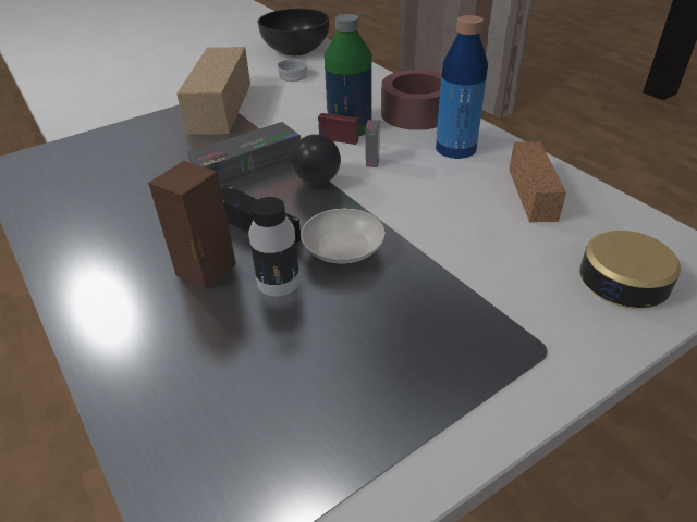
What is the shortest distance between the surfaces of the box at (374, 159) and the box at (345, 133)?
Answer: 1.5 in
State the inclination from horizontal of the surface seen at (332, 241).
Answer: 0 deg
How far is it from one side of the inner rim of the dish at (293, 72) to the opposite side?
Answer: 2.0 in
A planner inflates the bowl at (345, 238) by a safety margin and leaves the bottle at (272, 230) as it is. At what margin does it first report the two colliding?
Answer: 0.6 in
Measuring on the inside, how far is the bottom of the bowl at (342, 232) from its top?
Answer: 0.7 in
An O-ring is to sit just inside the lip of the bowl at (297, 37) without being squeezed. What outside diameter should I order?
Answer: 5.0 in
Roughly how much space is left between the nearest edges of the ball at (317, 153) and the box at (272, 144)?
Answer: 1.6 in
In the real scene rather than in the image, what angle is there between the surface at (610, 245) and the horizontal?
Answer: 0 deg
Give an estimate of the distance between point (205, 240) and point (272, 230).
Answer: 2.9 in
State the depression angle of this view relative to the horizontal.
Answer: 40 deg
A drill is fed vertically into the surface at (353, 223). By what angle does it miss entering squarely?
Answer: 40 deg
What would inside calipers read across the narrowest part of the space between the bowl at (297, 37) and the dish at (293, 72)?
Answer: 1.6 in
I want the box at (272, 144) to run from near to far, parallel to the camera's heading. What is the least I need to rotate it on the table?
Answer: 57 deg
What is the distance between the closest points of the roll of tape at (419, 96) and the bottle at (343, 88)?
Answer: 0.9 in
